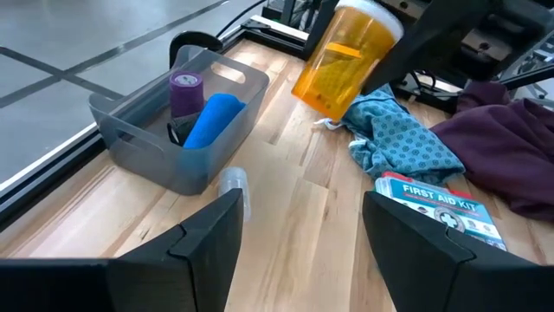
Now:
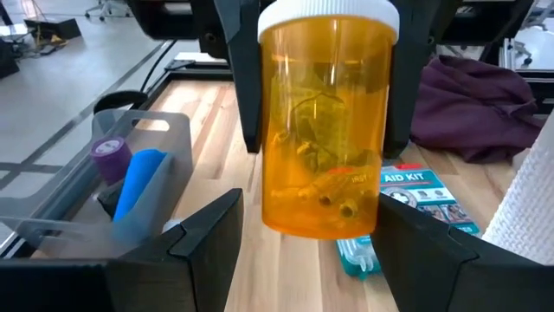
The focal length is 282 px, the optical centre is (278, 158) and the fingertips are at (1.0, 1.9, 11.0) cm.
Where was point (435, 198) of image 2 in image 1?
[483, 232]
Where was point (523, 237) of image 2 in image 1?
out of view
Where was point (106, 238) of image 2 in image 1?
[173, 161]
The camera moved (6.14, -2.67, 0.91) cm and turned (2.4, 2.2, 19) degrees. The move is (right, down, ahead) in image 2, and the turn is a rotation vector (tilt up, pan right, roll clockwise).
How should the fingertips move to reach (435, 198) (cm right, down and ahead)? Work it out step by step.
In image 1: (483, 232)
Lens distortion: small
With the camera's turn undone = (483, 232) rotated by (-2.4, -2.2, -19) degrees = (483, 174)
Shift in x = 483 − 435 = 48 px
Pixels from centre = 483 − 278 = 205 px
Depth = (focal length × move right − pixels from centre × move ahead) / shift = (282 × 6.14 − 205 × 0.91) / 48 = (1731.48 − 186.55) / 48 = 1544.93 / 48 = 32.2 cm
Right of the camera ≈ 18.2 cm
Down from the camera ≈ 4.6 cm
Offset = (right, down, depth) − fingertips = (18.2, 4.6, 32.2) − (1.0, 1.9, 11.0) = (17.2, 2.7, 21.2) cm
Between the fingers? no
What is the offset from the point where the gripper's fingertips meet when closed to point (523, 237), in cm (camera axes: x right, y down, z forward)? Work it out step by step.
In image 1: out of view, so can't triangulate
Depth by eye ≈ 16.5 cm
Right of the camera ≈ 14.5 cm
Down from the camera ≈ 4.7 cm
Offset = (right, down, depth) − fingertips = (14.5, 4.7, 16.5) − (1.0, 1.9, 11.0) = (13.5, 2.8, 5.5) cm
Between the fingers? no
